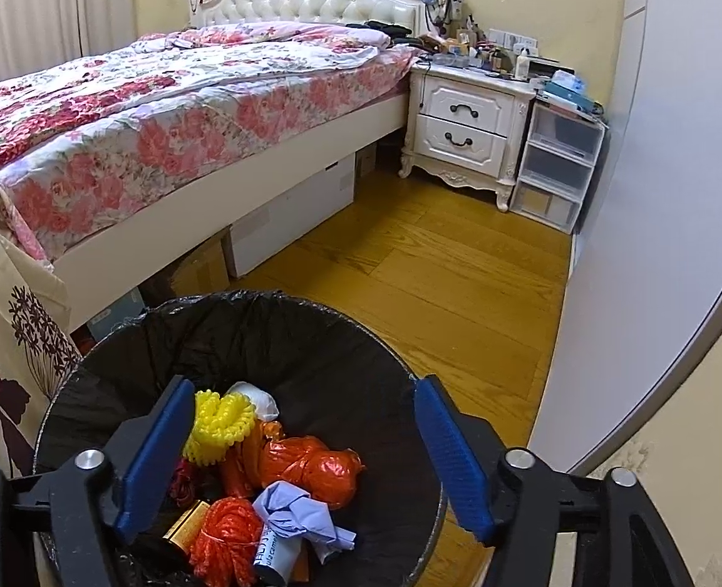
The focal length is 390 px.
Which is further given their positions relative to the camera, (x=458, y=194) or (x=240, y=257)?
(x=458, y=194)

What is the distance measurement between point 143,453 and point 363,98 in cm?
140.1

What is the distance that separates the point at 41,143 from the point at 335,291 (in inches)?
34.88

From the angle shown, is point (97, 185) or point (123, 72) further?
point (123, 72)

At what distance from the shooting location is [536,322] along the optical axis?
3.711 ft

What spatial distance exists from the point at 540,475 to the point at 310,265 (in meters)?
1.21

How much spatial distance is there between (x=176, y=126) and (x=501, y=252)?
1.18 metres

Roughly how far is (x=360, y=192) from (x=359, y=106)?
446mm

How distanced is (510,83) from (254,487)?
5.341 feet

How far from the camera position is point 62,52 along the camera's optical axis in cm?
176.9

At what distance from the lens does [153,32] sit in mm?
2380

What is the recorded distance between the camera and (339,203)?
58.40 inches

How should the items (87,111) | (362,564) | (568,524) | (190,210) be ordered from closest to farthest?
(568,524) → (362,564) → (87,111) → (190,210)

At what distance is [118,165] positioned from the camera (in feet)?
1.95

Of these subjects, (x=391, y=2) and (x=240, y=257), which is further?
(x=391, y=2)

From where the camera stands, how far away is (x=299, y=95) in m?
0.97

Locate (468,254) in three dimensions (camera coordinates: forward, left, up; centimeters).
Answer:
(137.8, -39.7, 14.2)

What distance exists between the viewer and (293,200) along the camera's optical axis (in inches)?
48.47

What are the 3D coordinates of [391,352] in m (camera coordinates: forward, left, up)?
(0.272, -0.022, -0.042)

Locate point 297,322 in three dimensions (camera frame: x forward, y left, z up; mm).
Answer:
(307, 51, -23)

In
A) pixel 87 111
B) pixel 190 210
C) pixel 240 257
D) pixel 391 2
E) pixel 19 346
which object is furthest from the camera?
pixel 391 2

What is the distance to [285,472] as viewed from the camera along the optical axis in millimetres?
254

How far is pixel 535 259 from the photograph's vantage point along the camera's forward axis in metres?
1.39
